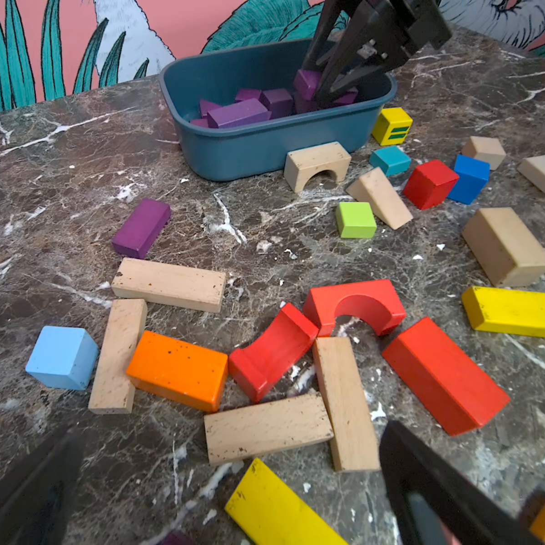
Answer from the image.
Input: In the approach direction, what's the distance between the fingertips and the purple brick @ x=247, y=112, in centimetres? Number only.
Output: 30.1
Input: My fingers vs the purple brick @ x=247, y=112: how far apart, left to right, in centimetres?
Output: right: 2.0
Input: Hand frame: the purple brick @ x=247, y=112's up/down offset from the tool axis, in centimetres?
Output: up: 7.6
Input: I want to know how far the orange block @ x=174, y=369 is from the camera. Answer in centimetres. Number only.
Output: 19.0
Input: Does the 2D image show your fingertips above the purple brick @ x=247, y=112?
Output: no
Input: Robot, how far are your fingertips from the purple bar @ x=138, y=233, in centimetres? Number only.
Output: 21.2
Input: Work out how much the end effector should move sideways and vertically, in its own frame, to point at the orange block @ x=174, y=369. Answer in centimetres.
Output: left: 3.4 / down: 5.2
